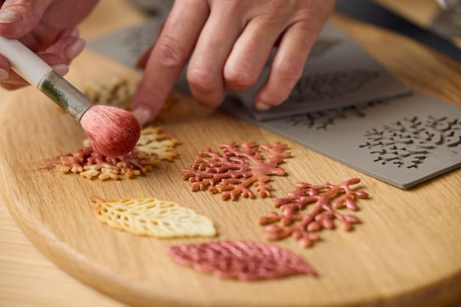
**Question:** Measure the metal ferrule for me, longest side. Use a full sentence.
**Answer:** From one end to the other, the metal ferrule is roughly 2.5 centimeters.

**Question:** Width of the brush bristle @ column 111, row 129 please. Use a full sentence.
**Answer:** The physical width of the brush bristle @ column 111, row 129 comes out to 2.2 centimeters.

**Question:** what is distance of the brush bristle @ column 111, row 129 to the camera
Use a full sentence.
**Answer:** The range from the camera to the brush bristle @ column 111, row 129 is 42.0 centimeters.

